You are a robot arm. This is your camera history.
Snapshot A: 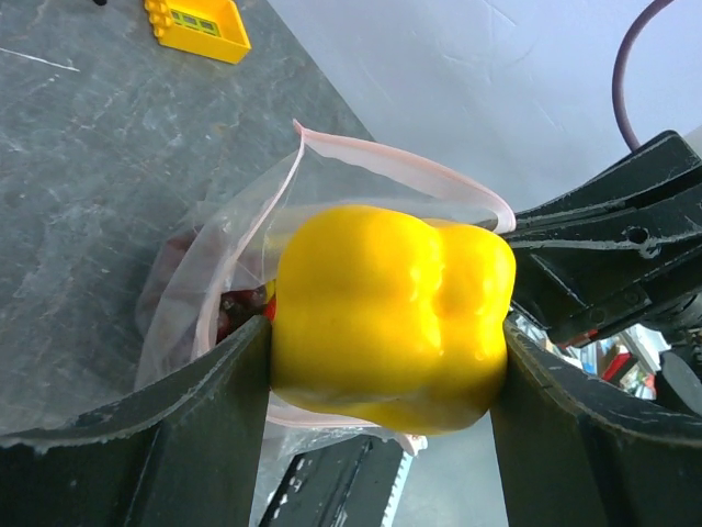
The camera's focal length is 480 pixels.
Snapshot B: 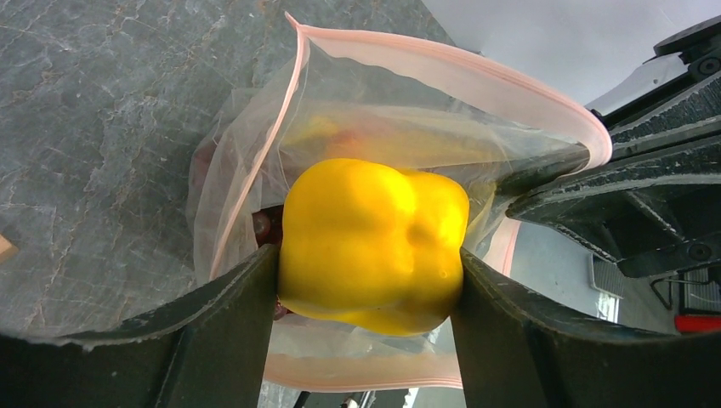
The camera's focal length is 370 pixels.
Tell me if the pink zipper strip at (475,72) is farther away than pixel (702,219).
No

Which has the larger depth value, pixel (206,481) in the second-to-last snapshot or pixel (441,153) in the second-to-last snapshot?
Pixel (441,153) in the second-to-last snapshot

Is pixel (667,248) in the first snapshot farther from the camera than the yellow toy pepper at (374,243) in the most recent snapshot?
Yes

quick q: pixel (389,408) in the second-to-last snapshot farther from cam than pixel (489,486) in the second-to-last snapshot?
No

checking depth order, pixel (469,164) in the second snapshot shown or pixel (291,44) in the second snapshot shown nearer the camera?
Pixel (469,164) in the second snapshot shown

